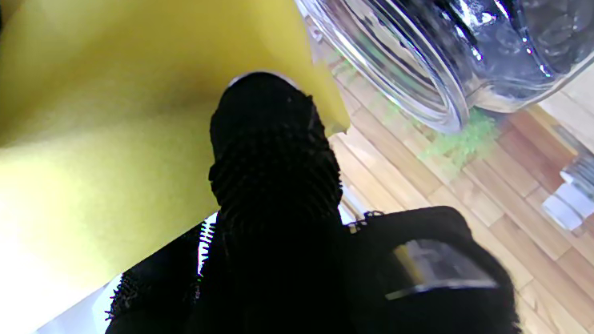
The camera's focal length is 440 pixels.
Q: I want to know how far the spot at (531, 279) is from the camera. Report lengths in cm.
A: about 55.4 cm
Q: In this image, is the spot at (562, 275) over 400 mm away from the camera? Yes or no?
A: yes
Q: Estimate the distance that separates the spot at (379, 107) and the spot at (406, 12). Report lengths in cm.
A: about 49.7 cm
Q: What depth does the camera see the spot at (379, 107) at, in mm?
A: about 621 mm
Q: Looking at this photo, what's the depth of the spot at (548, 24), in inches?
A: about 5.1 in
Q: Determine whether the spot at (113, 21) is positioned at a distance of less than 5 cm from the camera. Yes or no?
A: no
